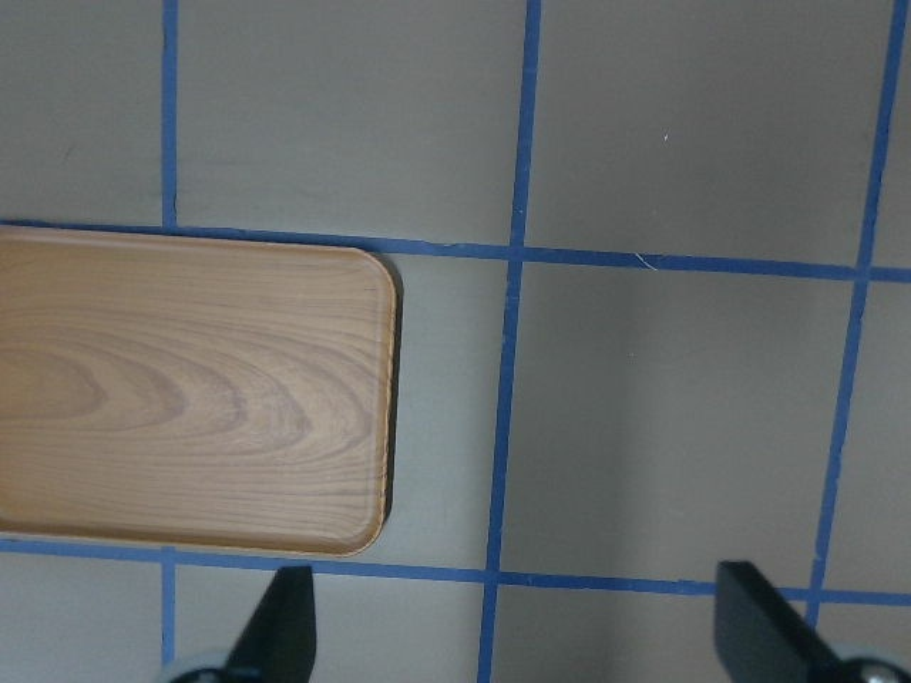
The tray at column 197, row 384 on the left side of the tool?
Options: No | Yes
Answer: Yes
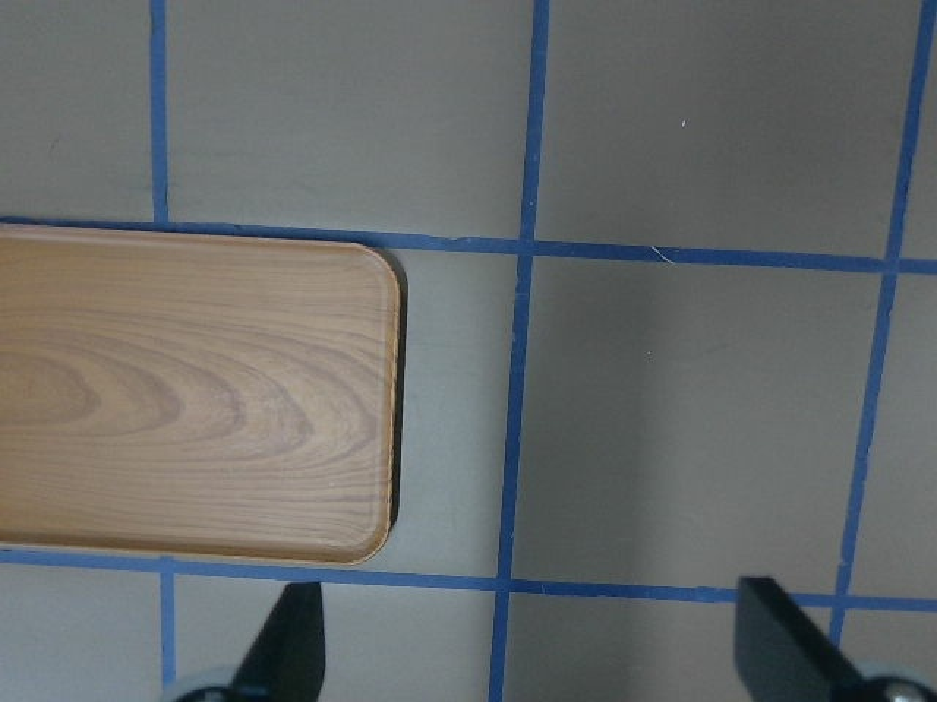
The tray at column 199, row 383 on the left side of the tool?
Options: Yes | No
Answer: Yes
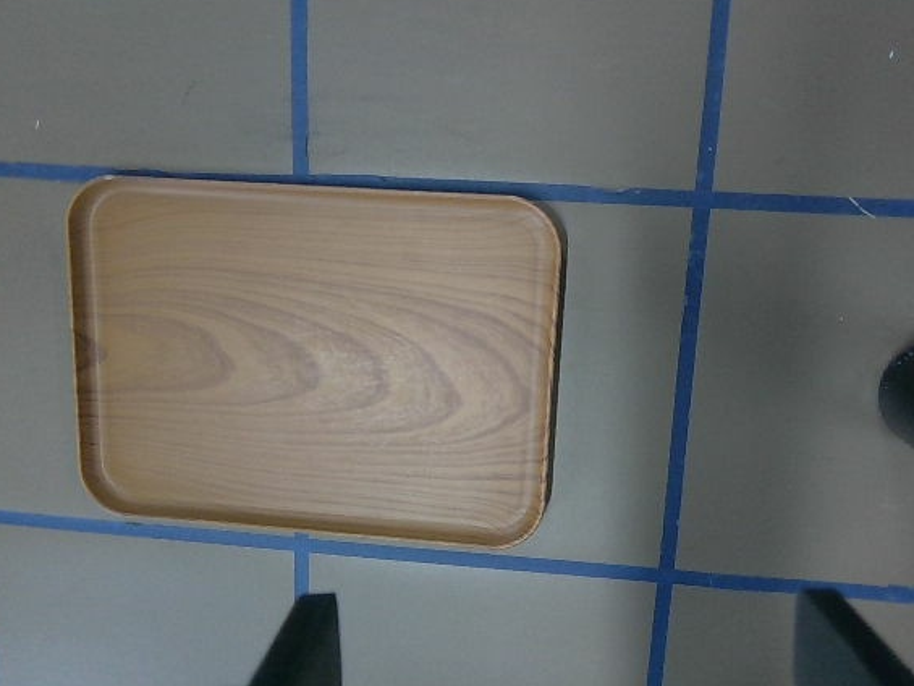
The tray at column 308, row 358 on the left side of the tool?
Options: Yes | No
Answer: Yes
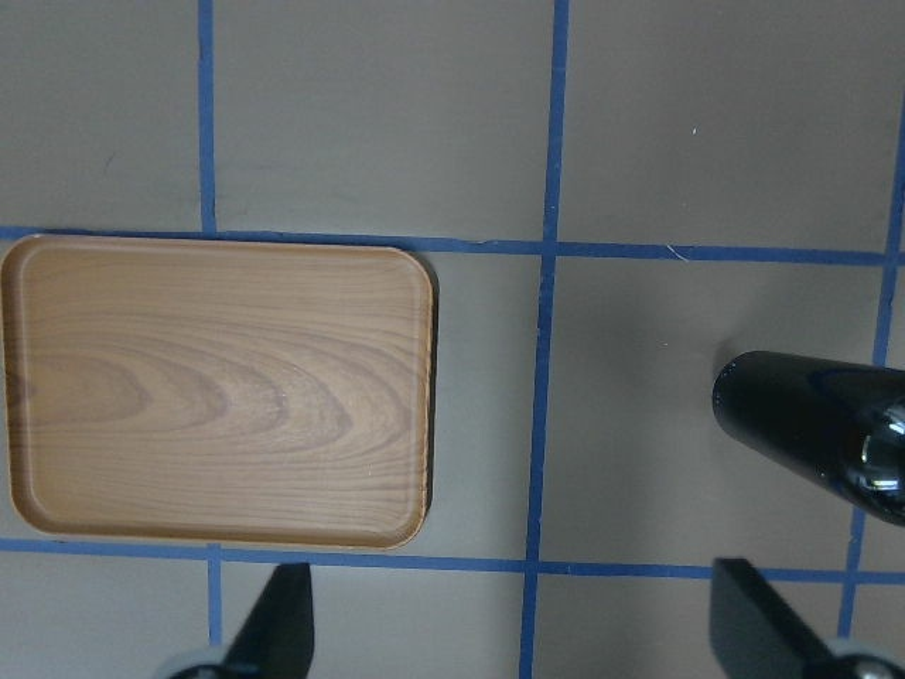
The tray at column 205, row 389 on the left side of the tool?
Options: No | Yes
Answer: Yes
